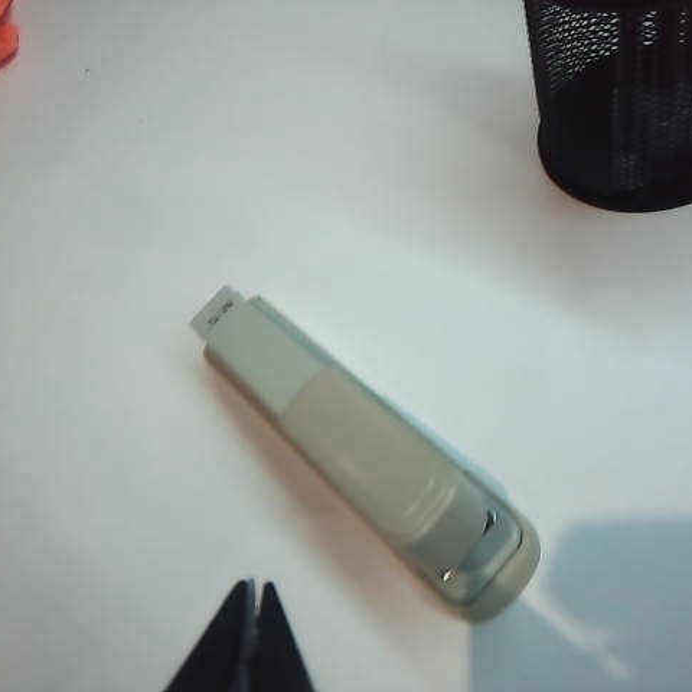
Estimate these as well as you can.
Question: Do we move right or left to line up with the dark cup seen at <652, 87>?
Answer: Confirmed: right.

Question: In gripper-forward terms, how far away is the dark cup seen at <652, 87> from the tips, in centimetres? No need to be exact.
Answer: About 16 centimetres.

